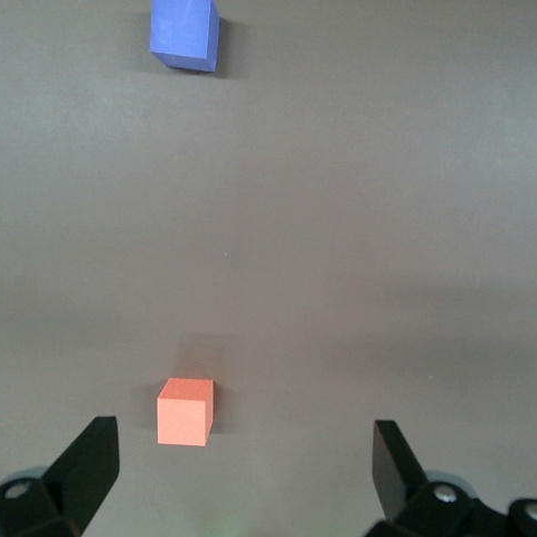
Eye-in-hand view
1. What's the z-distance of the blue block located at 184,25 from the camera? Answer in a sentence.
The blue block located at 184,25 sits about 17.2 inches away.
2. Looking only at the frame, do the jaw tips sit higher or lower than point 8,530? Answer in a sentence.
The jaw tips are higher in the frame.
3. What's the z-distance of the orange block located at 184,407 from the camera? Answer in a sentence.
The orange block located at 184,407 sits about 20.9 inches away.
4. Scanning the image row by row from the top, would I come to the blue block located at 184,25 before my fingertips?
Yes.
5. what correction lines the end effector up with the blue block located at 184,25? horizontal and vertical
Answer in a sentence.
Adjust 3.2 inches left and 10.8 inches up.
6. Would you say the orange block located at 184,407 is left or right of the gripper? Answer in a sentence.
It's left for the orange block located at 184,407.
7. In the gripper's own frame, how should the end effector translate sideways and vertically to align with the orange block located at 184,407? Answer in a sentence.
The sideways and vertical offset from the gripper's axis to the orange block located at 184,407 is 4.0 inches left and 5.9 inches down.
